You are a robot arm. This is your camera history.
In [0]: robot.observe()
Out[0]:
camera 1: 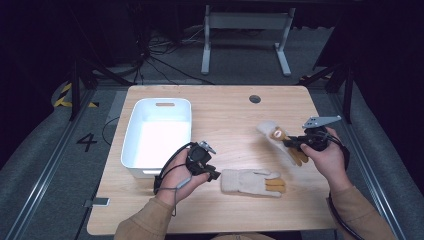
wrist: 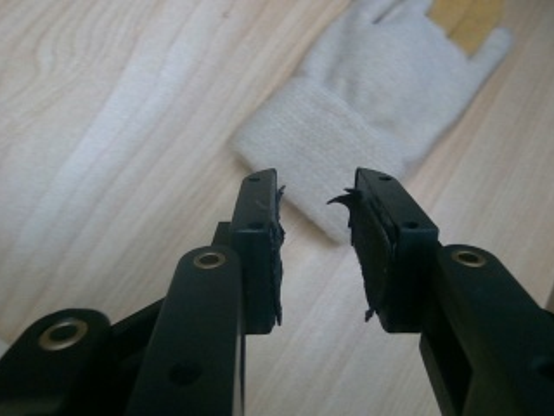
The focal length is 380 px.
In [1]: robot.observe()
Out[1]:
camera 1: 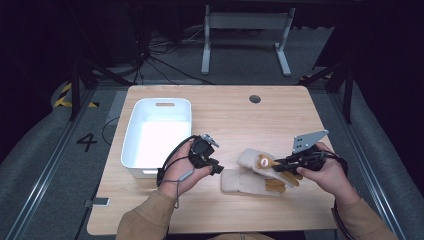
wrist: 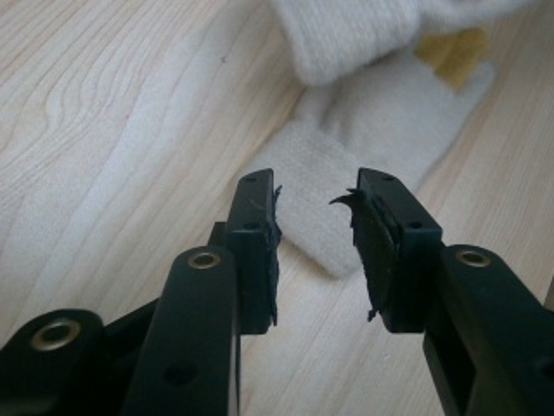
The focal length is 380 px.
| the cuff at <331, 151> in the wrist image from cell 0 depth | 17.8 cm |
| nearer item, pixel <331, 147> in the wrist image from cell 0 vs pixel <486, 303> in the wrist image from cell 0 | pixel <486, 303> in the wrist image from cell 0 |
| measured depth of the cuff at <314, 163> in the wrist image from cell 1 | 19.1 cm |
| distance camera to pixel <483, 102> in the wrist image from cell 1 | 24.7 cm |
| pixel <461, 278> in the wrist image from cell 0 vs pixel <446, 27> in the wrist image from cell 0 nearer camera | pixel <461, 278> in the wrist image from cell 0 |
